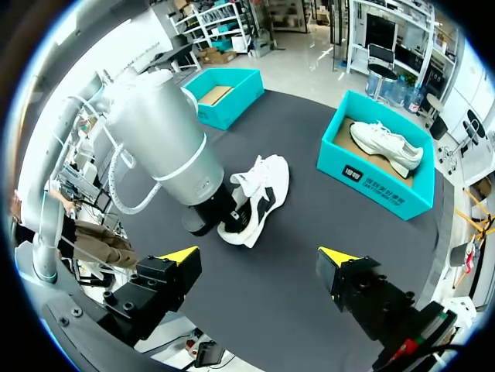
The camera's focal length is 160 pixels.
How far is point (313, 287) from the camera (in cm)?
36.8
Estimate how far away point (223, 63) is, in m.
2.646
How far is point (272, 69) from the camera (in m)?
2.162
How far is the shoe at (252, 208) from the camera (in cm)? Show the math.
True size ≈ 24.7 cm
Edges: (243, 244), (265, 159)
Size in the image = √((265 - 243)² + (244 - 159)²) = 88 px
Distance = focal length · true size / size in the image = 160 · 24.7 / 88 = 44.9 cm
